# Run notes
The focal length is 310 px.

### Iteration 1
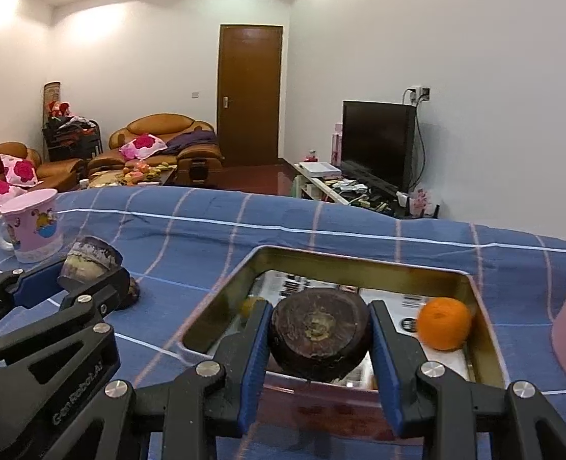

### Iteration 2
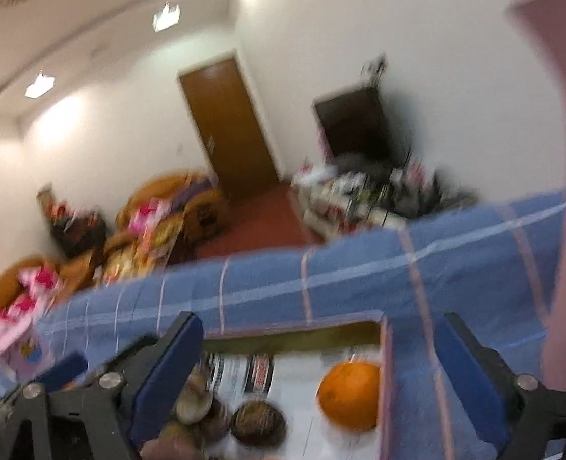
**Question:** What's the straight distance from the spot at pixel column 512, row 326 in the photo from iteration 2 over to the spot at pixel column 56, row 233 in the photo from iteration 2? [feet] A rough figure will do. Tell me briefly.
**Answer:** Estimated: 15 feet.

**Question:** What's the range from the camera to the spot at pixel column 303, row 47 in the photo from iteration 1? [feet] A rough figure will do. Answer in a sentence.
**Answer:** The depth is 11 feet.

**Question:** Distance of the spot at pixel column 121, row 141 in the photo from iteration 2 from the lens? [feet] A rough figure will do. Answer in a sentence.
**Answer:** That's 13 feet.

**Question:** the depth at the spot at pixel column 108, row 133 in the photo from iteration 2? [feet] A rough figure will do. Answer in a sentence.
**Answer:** It's about 12 feet away.

